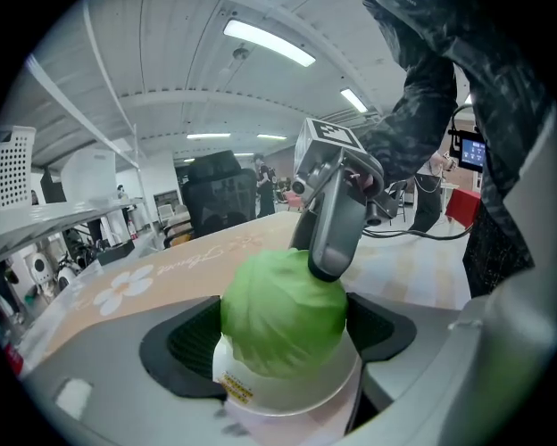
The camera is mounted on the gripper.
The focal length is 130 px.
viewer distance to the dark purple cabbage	Not in this picture.
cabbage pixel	(282, 308)
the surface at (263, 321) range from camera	79 millimeters.
